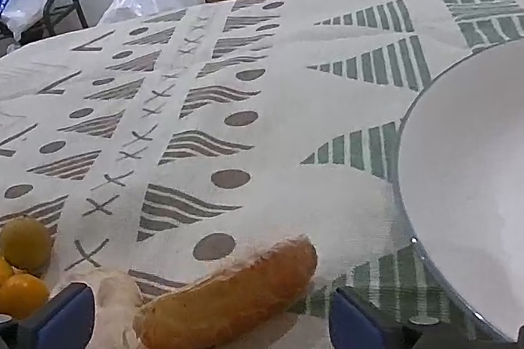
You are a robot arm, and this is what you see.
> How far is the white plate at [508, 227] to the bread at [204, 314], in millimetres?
121 millimetres
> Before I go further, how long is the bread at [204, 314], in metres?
0.068 metres
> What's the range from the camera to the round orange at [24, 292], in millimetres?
213 millimetres
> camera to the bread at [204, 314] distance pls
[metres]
0.176 metres
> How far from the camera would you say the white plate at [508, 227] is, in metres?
0.185 metres
